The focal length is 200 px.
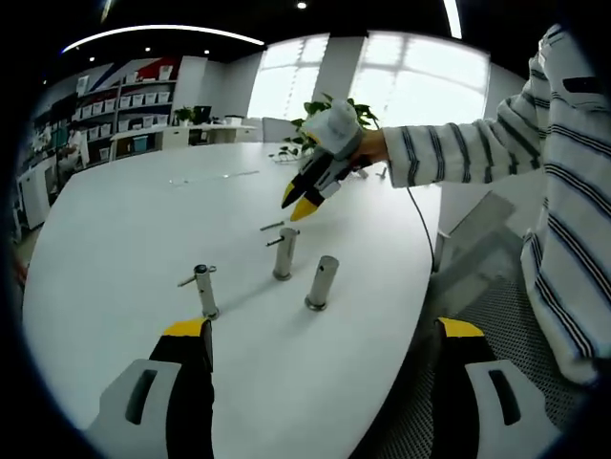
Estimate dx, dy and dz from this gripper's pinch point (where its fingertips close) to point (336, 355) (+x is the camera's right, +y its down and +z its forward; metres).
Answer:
(0.014, 0.061, 0.058)

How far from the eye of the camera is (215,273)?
22.5cm

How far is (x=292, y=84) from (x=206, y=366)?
3884 mm

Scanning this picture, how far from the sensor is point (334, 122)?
24.0cm

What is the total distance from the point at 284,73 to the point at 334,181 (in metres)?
3.912

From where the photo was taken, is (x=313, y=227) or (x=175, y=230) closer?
(x=175, y=230)

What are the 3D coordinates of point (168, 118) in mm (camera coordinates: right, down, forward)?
(-3572, -2738, 3179)

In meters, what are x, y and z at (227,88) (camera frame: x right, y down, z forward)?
(-2.375, -3.766, 3.832)

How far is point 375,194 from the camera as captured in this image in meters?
0.708

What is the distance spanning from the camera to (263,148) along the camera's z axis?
1.053 m

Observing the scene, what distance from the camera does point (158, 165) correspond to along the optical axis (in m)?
0.520

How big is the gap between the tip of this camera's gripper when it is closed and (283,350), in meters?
0.082

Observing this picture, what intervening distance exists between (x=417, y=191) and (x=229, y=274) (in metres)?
1.087

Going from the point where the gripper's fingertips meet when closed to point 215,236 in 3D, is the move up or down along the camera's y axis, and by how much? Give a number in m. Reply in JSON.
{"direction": "up", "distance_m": 0.054}

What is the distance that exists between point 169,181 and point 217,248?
35.0 cm

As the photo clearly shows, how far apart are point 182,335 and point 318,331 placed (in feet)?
0.487

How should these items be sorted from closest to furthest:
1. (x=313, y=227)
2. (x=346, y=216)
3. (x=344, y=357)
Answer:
(x=344, y=357) < (x=313, y=227) < (x=346, y=216)

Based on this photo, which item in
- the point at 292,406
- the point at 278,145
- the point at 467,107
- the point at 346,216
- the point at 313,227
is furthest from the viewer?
the point at 467,107

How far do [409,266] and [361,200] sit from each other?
12.04 inches

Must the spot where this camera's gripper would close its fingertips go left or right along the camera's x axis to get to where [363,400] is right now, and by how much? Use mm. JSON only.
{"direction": "right", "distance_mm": 36}

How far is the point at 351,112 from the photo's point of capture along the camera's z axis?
0.236 m

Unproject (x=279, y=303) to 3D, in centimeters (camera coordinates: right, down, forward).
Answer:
(-4.5, 7.8, 21.5)

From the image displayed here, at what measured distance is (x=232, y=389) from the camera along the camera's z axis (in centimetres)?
11.8

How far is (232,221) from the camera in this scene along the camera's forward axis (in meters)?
0.336

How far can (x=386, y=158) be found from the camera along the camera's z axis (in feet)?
1.001

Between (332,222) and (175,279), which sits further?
(332,222)

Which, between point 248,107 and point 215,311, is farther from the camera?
point 248,107
